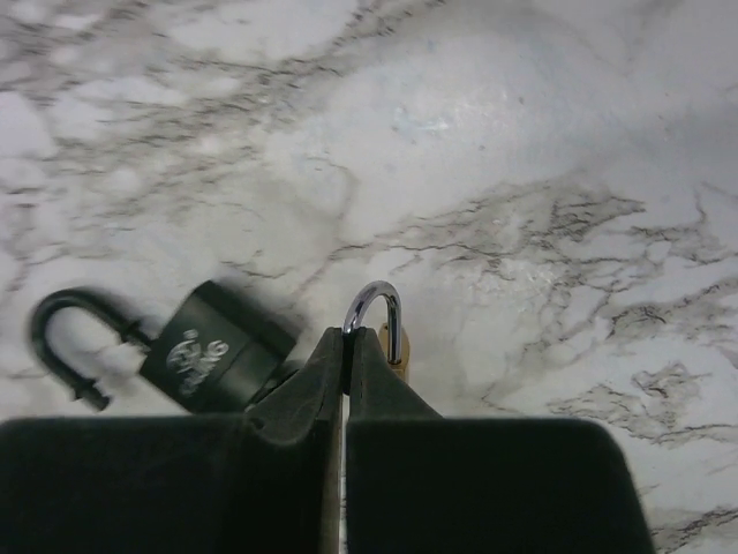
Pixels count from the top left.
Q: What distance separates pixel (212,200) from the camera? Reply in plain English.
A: The range from the camera to pixel (212,200) is 19.5cm.
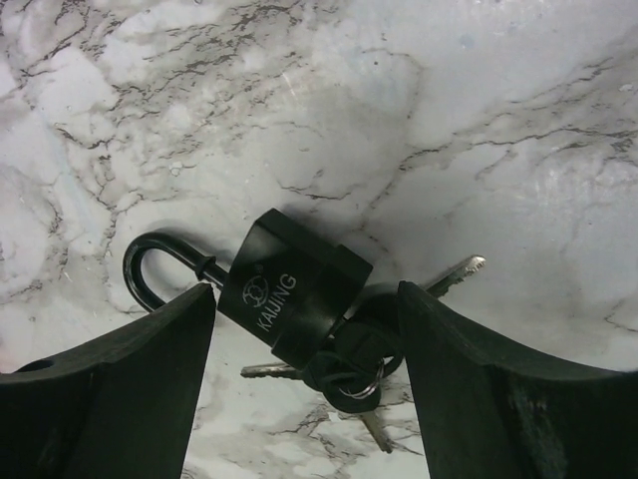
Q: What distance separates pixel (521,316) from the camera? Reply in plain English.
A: The range from the camera to pixel (521,316) is 15.9cm.
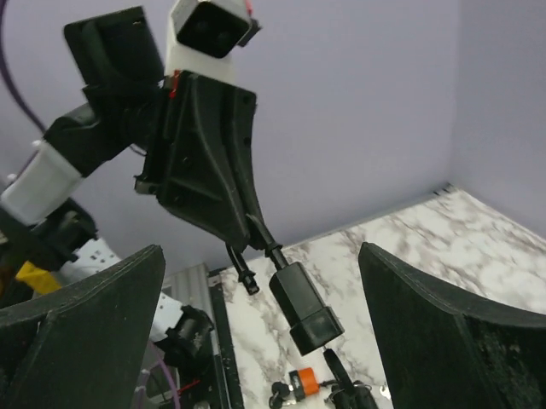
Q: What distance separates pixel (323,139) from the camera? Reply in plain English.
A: The range from the camera to pixel (323,139) is 80.4cm.
